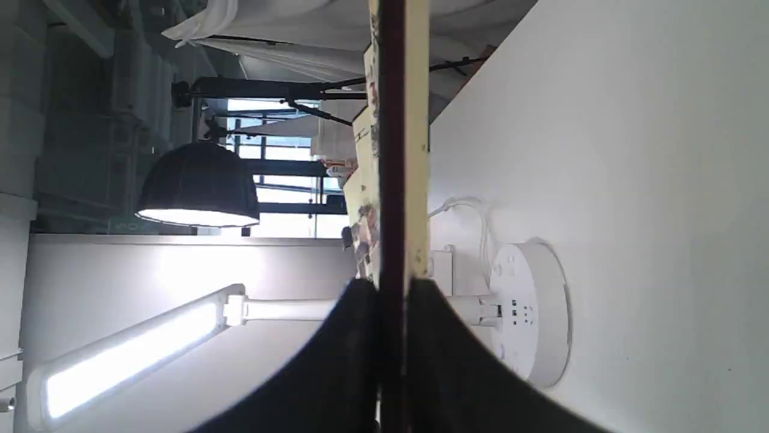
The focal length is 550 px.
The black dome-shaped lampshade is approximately 68 centimetres in width.
